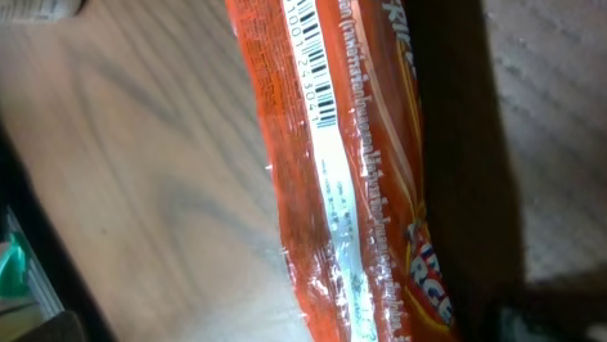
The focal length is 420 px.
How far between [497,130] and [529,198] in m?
0.015

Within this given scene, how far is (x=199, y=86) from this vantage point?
0.479ft

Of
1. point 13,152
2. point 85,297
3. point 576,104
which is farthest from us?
point 13,152

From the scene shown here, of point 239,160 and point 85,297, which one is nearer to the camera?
point 239,160

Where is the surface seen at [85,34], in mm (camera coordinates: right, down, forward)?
(-104, -65, 195)

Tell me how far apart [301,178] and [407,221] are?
0.025 meters

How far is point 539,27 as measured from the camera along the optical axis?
0.253 feet

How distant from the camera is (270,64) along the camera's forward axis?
3.58 inches

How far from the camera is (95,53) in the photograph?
193 mm

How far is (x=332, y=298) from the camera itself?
9.4cm

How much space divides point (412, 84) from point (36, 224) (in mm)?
338

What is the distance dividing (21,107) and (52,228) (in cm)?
9.3

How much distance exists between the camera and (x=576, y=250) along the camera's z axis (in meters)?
0.082

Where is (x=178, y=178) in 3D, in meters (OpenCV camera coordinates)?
(-0.052, 0.003, 0.171)

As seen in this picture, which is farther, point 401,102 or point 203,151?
point 203,151

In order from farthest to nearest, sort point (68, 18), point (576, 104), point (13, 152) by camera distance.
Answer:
point (13, 152)
point (68, 18)
point (576, 104)

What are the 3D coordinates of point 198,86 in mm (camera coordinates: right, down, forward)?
(-37, -30, 147)

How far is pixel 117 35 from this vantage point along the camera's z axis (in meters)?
0.175

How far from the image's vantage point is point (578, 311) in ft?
0.277

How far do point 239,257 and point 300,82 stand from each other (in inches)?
3.56

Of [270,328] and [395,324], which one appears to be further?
[270,328]

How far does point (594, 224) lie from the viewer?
0.259 feet

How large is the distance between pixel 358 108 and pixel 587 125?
4.0cm
